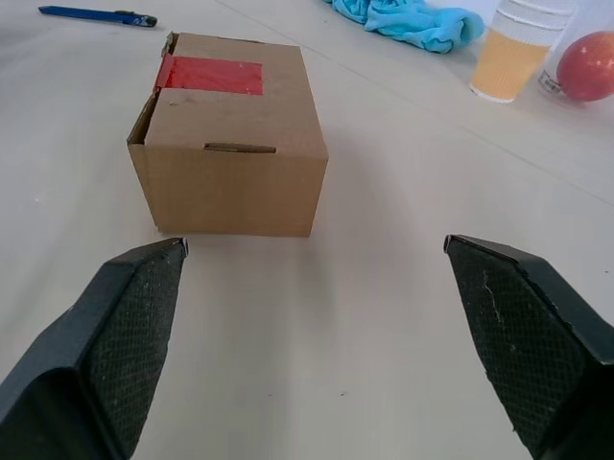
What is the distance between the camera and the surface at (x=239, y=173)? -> ~17.7 cm
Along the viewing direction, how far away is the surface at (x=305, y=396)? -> ~15.5 cm
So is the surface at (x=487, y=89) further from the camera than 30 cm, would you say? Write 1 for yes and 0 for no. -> 1
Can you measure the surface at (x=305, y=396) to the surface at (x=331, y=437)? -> ~1.8 cm
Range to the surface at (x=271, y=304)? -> ~18.3 cm
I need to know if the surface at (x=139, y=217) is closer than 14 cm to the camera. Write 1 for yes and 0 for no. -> 0
